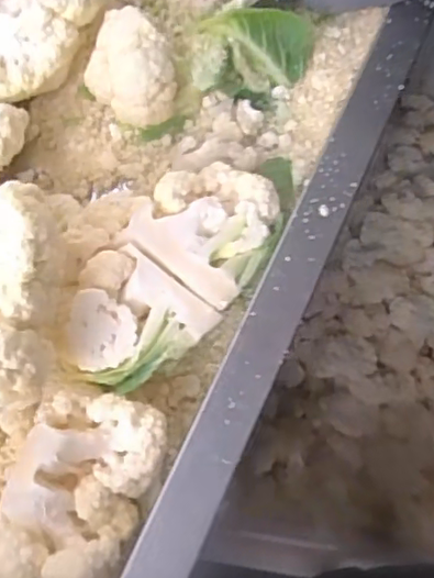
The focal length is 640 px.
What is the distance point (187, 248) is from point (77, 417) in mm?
106

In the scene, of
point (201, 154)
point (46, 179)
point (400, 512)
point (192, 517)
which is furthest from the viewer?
point (400, 512)

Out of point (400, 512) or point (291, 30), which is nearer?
point (291, 30)

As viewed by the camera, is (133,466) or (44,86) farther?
(44,86)

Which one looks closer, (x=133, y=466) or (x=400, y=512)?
(x=133, y=466)

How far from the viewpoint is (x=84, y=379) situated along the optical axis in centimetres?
36.6

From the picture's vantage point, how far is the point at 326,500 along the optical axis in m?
0.611

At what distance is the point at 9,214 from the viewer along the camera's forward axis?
309mm

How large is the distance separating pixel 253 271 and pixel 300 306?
34mm

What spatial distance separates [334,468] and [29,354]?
0.387 m

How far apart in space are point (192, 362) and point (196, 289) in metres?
0.059

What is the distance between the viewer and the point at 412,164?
67.7cm

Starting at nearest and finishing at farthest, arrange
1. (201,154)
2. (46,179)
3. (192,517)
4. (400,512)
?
(192,517), (201,154), (46,179), (400,512)

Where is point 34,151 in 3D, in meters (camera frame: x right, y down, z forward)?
(-0.135, -0.104, 0.480)

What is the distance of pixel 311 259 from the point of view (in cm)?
37.3

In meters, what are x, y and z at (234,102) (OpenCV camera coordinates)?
(0.012, -0.132, 0.442)

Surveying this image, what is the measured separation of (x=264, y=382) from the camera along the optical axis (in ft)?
1.183

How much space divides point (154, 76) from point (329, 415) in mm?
368

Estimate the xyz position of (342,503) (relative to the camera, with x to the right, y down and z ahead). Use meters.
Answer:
(0.115, 0.189, 0.611)

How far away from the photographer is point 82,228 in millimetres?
388

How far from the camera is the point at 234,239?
378mm

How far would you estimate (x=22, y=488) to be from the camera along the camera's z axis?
0.329 meters

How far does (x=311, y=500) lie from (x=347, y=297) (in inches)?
7.25
